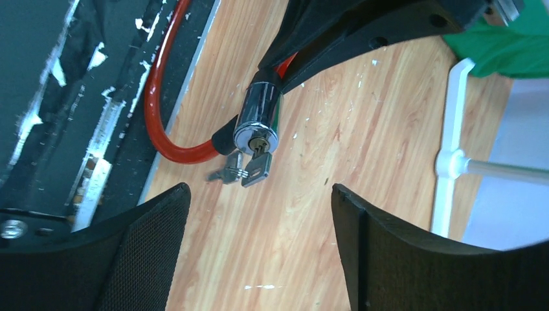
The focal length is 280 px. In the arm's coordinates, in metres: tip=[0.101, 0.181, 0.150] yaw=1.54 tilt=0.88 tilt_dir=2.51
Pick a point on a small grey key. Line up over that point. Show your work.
Small grey key: pixel (257, 168)
Spot straight below the gripper: (182, 153)
Error right in the picture ≈ -0.004 m
Error up in the picture ≈ 0.013 m (as if seen from straight overhead; perspective puts the point's pixel below the landing spot)
Picture right, in the arm's axes = (cos(yaw), sin(yaw)) = (cos(1.54), sin(1.54)) = (0.031, 1.000)
Picture up, in the arm's axes = (-sin(yaw), cos(yaw)) = (-1.000, 0.031)
Move = error right × picture right + error up × picture up = -0.004 × (0.031, 1.000) + 0.013 × (-1.000, 0.031) = (-0.013, -0.004) m
Target = tip + move = (0.101, 0.181) + (-0.013, -0.004) = (0.088, 0.177) m
Distance to move = √((-0.013)² + (-0.004)²) = 0.014 m
Already lined up (within 0.02 m)? 0.014 < 0.02, so yes
